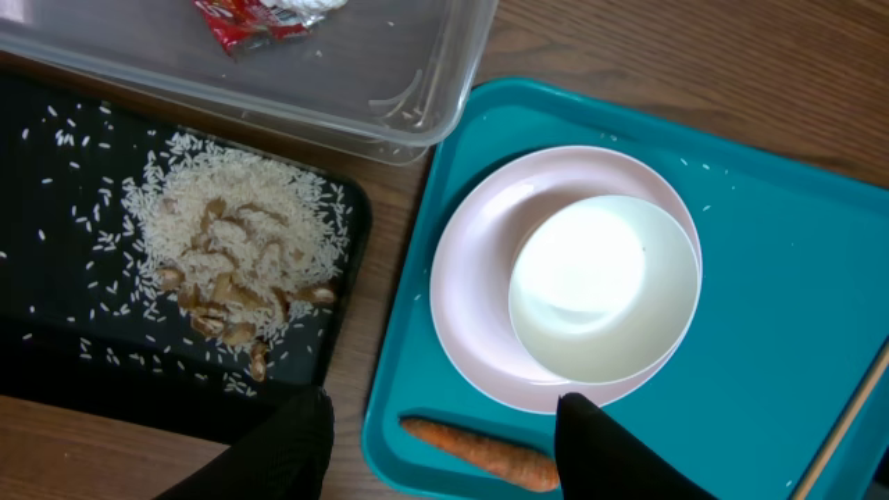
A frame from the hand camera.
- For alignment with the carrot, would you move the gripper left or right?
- Right.
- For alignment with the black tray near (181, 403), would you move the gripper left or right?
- Left.
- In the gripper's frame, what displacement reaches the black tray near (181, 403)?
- Left by 18.5 cm, then down by 16.2 cm, then forward by 16.3 cm.
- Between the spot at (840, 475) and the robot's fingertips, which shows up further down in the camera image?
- The spot at (840, 475).
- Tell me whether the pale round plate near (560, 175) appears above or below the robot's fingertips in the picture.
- Above.
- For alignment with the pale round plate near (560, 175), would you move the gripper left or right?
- Right.
